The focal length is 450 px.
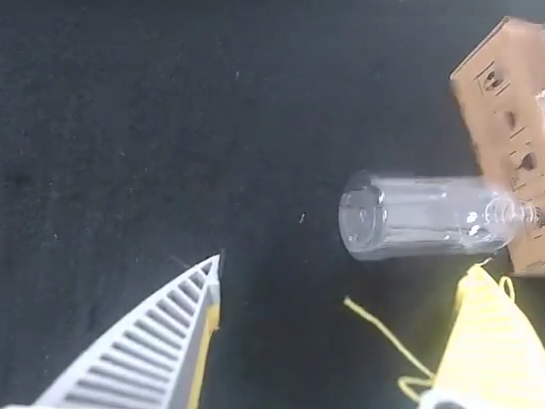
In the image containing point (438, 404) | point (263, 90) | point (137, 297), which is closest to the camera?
point (438, 404)

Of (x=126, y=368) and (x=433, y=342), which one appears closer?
(x=126, y=368)

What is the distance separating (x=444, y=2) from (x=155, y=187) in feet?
0.988

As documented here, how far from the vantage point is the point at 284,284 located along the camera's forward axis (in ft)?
0.731

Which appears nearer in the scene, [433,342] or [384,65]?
[433,342]

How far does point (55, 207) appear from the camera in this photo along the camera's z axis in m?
0.207

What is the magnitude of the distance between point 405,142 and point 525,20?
8.83 inches

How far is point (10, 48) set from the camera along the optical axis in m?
0.239

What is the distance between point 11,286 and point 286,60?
0.660 feet

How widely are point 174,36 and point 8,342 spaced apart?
7.35 inches

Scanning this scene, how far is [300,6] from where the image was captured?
319 millimetres

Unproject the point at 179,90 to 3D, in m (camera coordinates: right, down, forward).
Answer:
(-0.053, -0.065, 0.257)

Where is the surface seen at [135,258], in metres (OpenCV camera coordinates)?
(-0.062, 0.025, 0.208)

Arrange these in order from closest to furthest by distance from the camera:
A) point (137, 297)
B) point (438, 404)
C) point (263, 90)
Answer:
point (438, 404) < point (137, 297) < point (263, 90)

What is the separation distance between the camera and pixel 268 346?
20.6cm

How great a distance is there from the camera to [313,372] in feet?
0.680

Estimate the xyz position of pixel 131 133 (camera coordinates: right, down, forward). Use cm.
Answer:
(-7.3, -3.7, 23.6)

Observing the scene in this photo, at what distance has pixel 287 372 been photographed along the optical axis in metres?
0.204

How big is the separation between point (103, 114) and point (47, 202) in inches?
2.20

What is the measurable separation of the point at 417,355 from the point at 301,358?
6.2cm

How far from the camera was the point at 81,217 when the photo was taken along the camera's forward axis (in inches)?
8.18

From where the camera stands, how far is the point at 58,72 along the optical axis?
0.240 m
